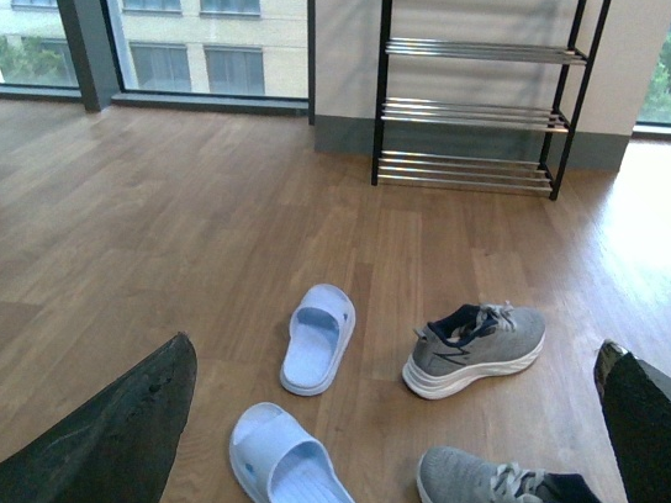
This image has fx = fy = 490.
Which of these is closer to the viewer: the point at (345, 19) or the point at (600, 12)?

the point at (600, 12)

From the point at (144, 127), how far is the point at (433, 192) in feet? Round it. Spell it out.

four feet

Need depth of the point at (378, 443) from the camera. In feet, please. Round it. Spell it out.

two feet

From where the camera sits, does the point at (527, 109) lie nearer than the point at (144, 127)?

yes

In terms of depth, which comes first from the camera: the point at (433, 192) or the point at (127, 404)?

the point at (127, 404)

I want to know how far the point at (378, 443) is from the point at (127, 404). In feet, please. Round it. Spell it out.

two feet

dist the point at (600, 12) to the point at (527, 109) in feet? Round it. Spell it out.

one foot

